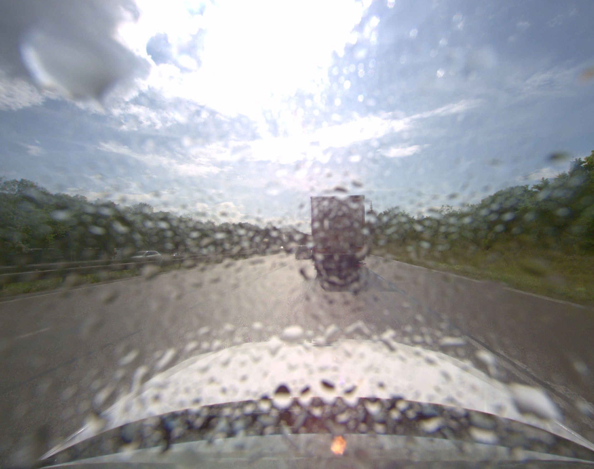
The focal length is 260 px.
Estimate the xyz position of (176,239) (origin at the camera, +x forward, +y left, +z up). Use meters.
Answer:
(74.53, 33.61, -1.34)

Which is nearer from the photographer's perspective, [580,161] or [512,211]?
[580,161]

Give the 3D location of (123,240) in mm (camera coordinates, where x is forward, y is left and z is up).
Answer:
(50770, 32550, -1171)

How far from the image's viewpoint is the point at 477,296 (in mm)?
6722

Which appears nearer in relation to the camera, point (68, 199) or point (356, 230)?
point (356, 230)

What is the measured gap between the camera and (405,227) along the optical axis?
50.1 meters

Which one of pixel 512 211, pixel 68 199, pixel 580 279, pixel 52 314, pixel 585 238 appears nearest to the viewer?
pixel 52 314

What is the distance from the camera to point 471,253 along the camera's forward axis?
22056mm

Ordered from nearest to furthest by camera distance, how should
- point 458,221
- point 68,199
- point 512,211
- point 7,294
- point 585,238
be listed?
point 7,294
point 585,238
point 512,211
point 458,221
point 68,199

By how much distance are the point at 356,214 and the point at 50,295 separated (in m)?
11.7

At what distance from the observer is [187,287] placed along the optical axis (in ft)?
32.1

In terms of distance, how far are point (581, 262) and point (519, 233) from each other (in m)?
8.17

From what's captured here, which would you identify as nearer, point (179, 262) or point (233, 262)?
point (179, 262)

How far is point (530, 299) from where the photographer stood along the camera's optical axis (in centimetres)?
611

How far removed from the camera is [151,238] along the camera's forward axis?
61.9m

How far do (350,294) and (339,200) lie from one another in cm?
556

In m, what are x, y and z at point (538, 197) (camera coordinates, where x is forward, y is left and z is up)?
(17.27, -17.46, 2.67)

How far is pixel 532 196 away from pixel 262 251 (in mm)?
32203

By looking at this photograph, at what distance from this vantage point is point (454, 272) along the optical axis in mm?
12344

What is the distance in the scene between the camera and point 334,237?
1208 centimetres

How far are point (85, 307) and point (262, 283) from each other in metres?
5.36

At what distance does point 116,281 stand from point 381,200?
12.9 meters

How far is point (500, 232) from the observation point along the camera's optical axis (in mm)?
20830
